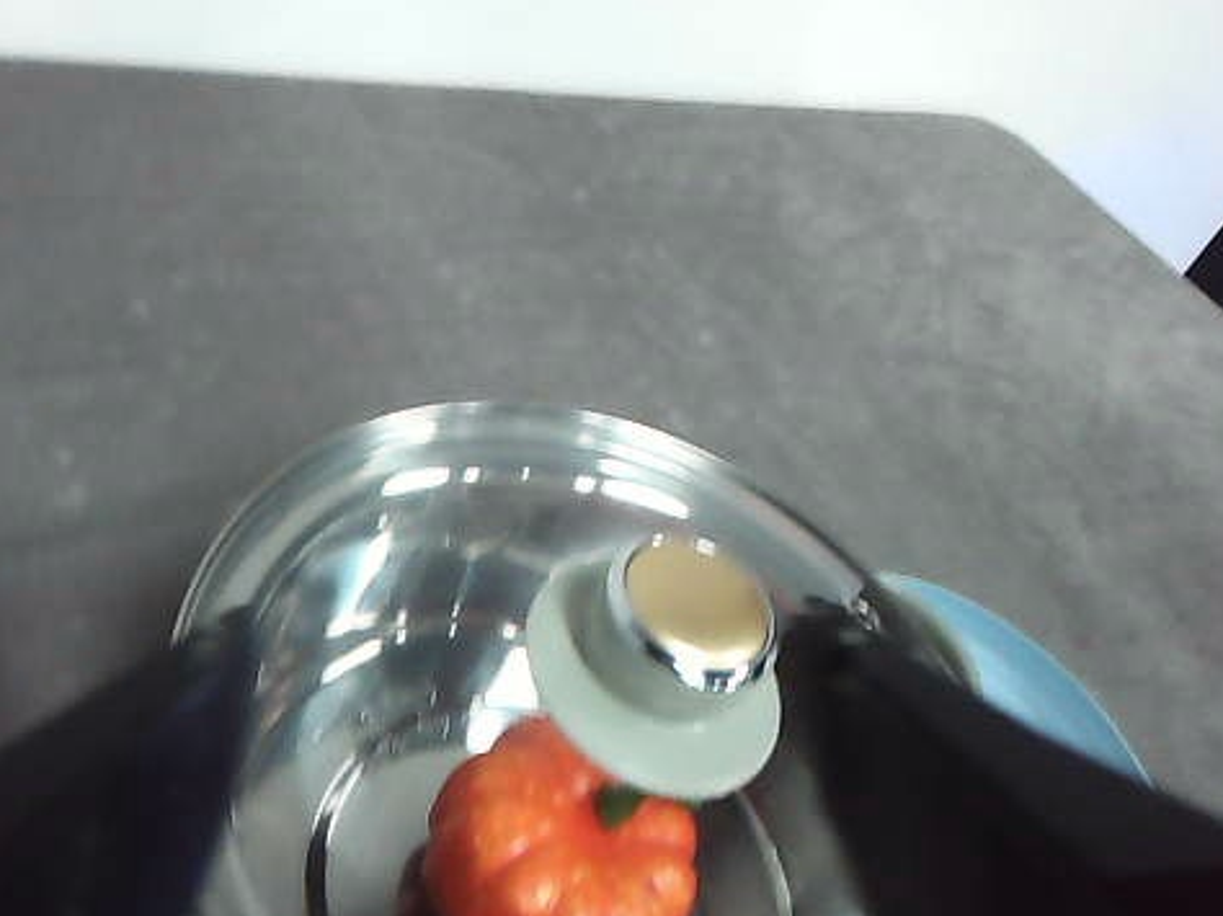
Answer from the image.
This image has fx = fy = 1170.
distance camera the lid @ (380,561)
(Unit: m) 0.373 m or so.
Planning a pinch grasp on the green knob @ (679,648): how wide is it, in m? It measures about 0.057 m.
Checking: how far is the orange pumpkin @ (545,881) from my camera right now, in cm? It's roughly 31.2 cm from the lens.
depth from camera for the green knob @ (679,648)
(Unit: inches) Maybe 10.6 in.
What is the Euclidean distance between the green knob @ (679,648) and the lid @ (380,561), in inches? Just about 5.2 in.
